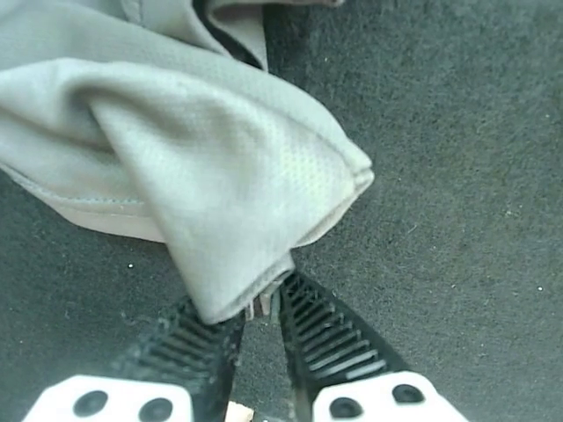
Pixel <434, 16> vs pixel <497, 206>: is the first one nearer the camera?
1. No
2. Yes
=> 2. Yes
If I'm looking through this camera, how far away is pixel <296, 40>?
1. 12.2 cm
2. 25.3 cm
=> 1. 12.2 cm
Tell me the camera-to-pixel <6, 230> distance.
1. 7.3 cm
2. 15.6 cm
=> 2. 15.6 cm
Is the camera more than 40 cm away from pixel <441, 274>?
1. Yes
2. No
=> 2. No
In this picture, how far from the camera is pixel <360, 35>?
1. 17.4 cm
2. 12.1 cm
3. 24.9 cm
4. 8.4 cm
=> 2. 12.1 cm
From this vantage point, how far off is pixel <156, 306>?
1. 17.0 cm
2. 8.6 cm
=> 1. 17.0 cm
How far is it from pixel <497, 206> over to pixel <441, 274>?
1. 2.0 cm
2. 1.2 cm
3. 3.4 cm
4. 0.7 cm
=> 3. 3.4 cm
